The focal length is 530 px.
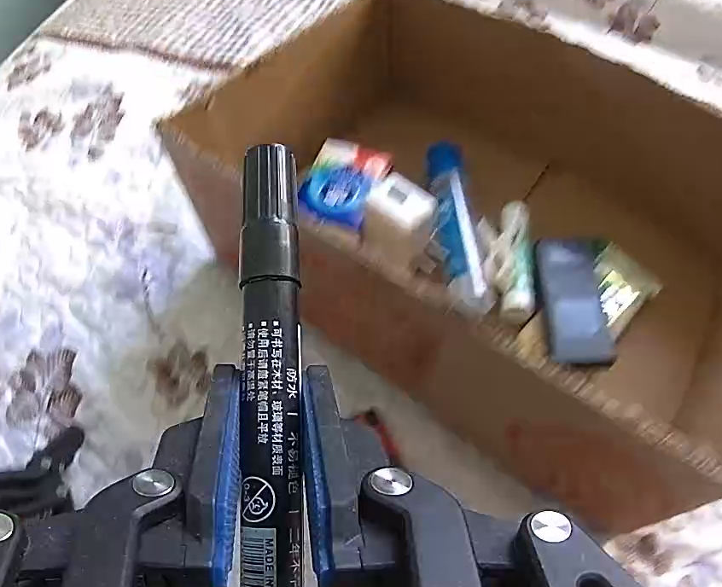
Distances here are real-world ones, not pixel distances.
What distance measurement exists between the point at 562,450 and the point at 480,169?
0.795ft

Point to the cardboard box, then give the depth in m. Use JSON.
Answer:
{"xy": [529, 375], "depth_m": 0.199}

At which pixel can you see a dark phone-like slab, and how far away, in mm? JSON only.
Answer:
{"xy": [576, 303], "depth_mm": 319}

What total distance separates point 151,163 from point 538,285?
33.9cm

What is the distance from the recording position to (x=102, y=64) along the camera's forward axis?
0.521 metres

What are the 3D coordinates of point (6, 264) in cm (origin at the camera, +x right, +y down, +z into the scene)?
(-30.2, -2.1, 37.8)

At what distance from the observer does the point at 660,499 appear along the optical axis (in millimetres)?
195

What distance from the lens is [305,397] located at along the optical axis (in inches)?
4.37

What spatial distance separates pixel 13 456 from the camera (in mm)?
293

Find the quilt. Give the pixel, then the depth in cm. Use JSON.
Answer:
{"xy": [68, 213], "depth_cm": 40.5}

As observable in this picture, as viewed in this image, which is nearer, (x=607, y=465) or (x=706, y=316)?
(x=607, y=465)

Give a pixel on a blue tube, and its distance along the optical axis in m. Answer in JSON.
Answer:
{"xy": [457, 222], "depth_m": 0.333}

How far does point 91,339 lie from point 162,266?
0.254 ft

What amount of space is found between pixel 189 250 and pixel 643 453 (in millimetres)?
331

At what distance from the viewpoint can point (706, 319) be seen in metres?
0.322

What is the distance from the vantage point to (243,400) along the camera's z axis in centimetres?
10.9

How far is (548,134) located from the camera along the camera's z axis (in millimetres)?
375

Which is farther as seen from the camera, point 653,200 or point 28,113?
point 28,113

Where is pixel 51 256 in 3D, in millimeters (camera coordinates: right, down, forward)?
(-254, -28, 380)

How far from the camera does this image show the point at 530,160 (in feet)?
1.323

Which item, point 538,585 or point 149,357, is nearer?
point 538,585
